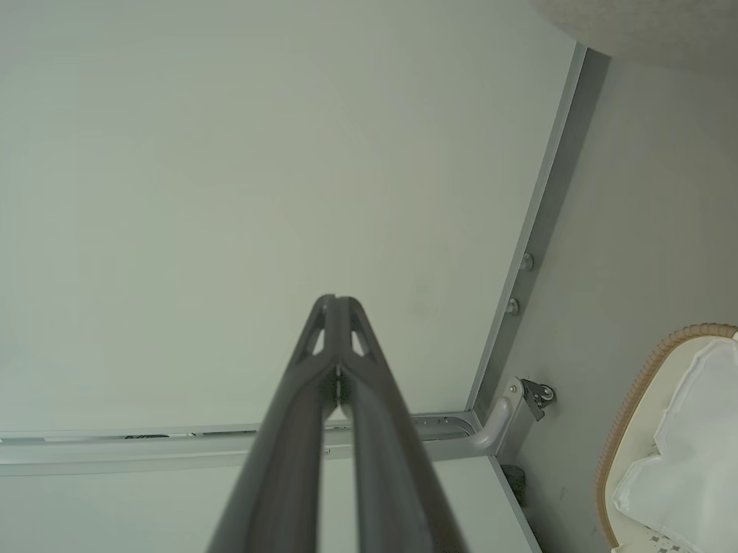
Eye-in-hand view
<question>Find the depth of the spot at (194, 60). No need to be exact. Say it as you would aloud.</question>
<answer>Fifty centimetres</answer>
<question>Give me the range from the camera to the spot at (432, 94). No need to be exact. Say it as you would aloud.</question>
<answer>Fifty-eight centimetres</answer>
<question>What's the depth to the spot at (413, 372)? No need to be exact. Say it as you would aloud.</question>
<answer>Eighty-eight centimetres</answer>
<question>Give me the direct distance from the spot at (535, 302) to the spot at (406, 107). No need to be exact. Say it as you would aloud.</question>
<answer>Forty-nine centimetres</answer>
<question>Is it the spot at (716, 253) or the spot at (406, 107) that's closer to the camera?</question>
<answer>The spot at (716, 253)</answer>
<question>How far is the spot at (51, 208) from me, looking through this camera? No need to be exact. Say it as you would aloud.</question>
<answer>Fifty-four centimetres</answer>
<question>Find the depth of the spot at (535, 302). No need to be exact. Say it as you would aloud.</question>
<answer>Eighty-two centimetres</answer>
